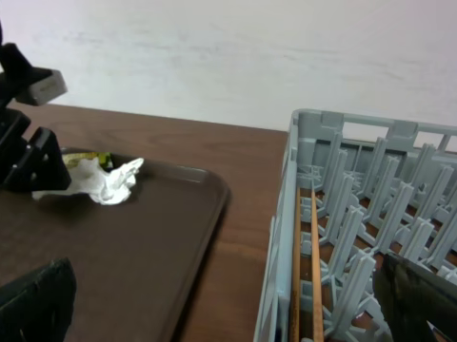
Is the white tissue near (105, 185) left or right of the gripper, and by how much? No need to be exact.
14 cm to the left
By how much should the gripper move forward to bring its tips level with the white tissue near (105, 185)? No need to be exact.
~27 cm
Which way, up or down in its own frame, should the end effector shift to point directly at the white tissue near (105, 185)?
down
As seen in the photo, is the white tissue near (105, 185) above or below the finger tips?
above
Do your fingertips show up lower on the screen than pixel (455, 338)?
no
